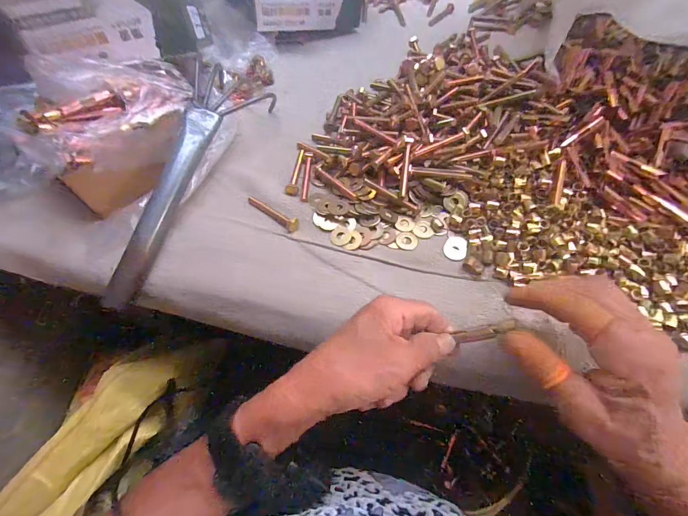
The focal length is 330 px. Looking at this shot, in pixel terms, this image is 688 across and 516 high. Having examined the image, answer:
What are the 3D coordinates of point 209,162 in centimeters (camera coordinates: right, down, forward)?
(-15.2, -10.8, 36.7)

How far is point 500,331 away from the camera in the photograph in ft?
0.73

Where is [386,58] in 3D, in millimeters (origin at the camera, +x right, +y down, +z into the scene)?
(64, -305, 496)

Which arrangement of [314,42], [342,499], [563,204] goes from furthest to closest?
1. [314,42]
2. [563,204]
3. [342,499]

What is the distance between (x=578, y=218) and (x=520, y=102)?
14.2 centimetres

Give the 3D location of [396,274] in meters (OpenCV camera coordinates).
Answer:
(0.049, 0.015, 0.302)

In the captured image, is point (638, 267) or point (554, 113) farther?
point (554, 113)

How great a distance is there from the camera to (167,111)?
1.080 feet

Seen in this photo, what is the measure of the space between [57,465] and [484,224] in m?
0.57

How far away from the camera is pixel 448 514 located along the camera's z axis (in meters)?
0.27

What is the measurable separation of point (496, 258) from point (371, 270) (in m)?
0.12

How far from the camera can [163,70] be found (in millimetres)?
339

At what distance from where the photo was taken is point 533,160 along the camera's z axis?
31.8 cm

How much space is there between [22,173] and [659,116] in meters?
0.62

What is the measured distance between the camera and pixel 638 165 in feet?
1.00

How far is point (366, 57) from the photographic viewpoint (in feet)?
1.64

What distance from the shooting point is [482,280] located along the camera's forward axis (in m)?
0.30

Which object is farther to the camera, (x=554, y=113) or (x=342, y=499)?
(x=554, y=113)

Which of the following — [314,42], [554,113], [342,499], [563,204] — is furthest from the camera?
[314,42]

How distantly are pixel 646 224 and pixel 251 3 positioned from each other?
541 mm

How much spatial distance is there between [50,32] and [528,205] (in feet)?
1.58

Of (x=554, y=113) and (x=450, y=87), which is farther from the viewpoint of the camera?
(x=450, y=87)

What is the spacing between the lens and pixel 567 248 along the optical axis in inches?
11.30
